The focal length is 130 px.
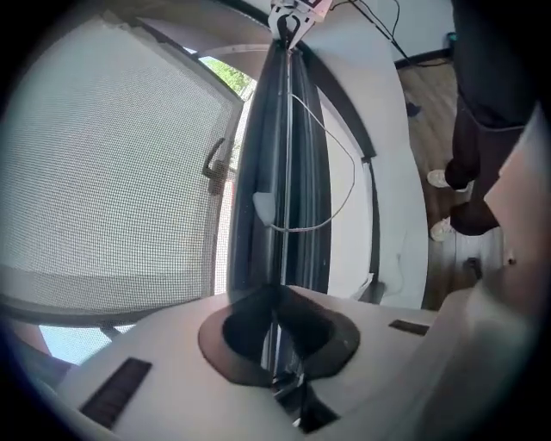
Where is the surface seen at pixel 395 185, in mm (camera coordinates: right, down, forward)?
(795, -225, 669)

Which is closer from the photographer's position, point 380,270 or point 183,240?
point 183,240

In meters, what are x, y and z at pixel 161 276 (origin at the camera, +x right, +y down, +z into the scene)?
(-0.283, 0.143, 0.243)

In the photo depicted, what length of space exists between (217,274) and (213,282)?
2.8 centimetres

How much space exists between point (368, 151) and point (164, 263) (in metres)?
1.239

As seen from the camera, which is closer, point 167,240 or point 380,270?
point 167,240

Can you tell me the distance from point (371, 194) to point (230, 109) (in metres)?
0.956

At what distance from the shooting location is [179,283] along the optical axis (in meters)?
0.280

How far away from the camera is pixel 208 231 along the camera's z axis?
358mm

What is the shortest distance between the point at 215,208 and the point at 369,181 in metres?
0.968

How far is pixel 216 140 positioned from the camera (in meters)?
0.395

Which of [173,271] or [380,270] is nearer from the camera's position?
[173,271]

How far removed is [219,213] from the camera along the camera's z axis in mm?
367

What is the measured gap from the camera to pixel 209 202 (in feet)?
1.205

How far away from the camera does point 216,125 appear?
1.275ft

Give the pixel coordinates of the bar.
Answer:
(281, 172)

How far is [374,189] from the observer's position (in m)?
0.759

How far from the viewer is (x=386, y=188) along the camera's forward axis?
0.711 meters
